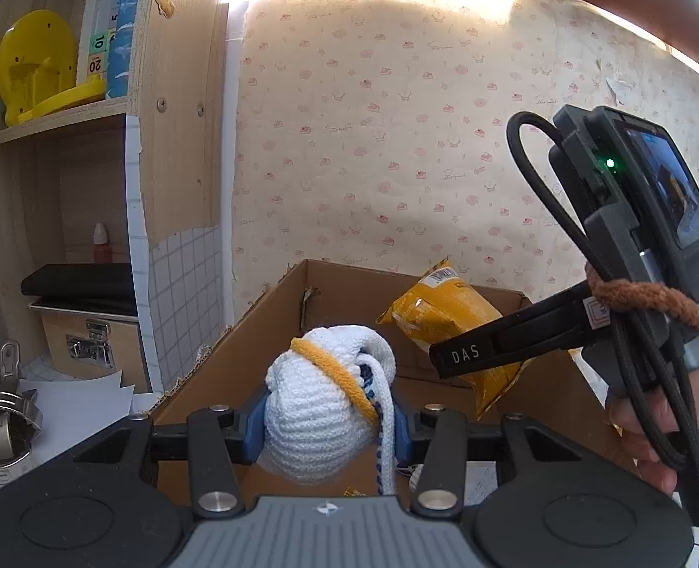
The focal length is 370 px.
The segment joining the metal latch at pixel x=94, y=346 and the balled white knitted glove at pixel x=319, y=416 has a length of 0.290 m.
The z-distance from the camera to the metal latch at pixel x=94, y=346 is 0.289 m.
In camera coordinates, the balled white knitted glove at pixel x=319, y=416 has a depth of 0.113 m.
